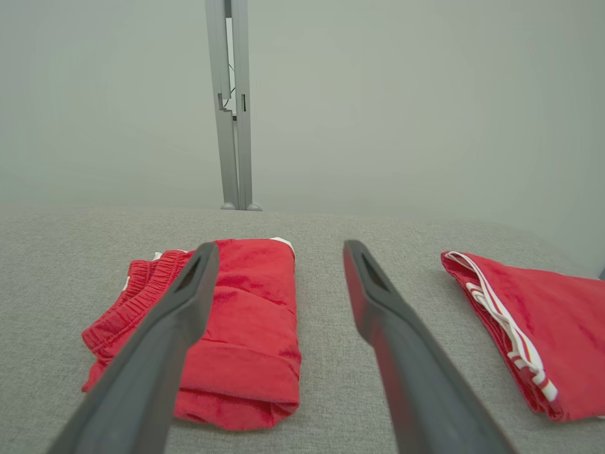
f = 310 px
**Question:** Please report the distance between the lens and the striped garment at 559,331. Report lengths in centimeters. Tell me briefly.
**Answer:** From the viewpoint of this photo, the striped garment at 559,331 is 27.4 centimetres away.

**Question:** Camera-to-pixel 53,319 range in centimeters? Tell me briefly.
**Answer:** Pixel 53,319 has a depth from the camera of 25.6 centimetres.

**Question:** Camera distance of pixel 309,147 in centimeters? Tell me briefly.
**Answer:** Measured from the camera, pixel 309,147 is 71.8 centimetres away.

**Question:** So which is further, pixel 164,279 or pixel 413,136? Tell me briefly.
**Answer:** When pixel 164,279 and pixel 413,136 are compared by camera distance, the farther is pixel 413,136.

